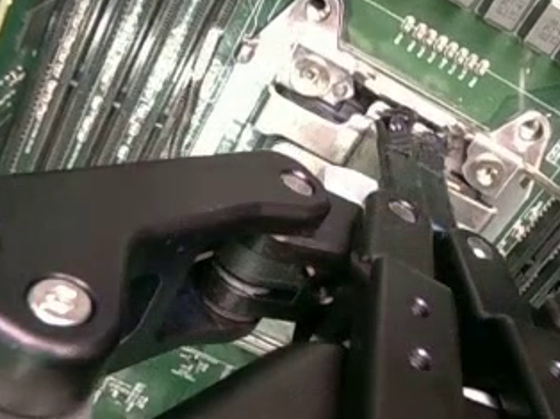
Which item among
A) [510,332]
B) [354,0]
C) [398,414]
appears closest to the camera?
[398,414]

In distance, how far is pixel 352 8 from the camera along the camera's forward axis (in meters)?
0.149

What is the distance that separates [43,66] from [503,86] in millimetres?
101

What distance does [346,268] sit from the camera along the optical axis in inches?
4.57

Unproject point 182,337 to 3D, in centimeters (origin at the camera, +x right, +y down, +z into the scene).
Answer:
(-1.4, 1.9, 10.8)

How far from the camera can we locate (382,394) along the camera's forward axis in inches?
2.96

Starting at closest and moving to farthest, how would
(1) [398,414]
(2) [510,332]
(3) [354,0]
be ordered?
1. (1) [398,414]
2. (2) [510,332]
3. (3) [354,0]

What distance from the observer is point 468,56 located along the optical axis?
15.2 cm

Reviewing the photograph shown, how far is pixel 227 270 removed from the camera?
113 mm

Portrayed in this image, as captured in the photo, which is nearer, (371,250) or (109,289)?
(109,289)

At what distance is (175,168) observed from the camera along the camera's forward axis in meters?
0.105

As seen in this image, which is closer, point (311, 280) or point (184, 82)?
point (311, 280)

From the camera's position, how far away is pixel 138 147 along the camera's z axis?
16.9 cm

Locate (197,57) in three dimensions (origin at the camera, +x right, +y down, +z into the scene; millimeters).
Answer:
(-18, -33, 158)

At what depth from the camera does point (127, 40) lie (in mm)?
156

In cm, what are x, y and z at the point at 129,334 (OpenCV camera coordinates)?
(-2.1, 1.7, 10.0)

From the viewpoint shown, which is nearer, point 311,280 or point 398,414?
point 398,414

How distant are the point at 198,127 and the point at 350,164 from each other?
0.037m

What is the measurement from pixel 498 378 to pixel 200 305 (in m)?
0.047

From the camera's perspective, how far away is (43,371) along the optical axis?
6.9 cm

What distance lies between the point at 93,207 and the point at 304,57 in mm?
77

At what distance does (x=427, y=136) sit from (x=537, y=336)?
64mm

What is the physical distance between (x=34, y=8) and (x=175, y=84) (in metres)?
0.034
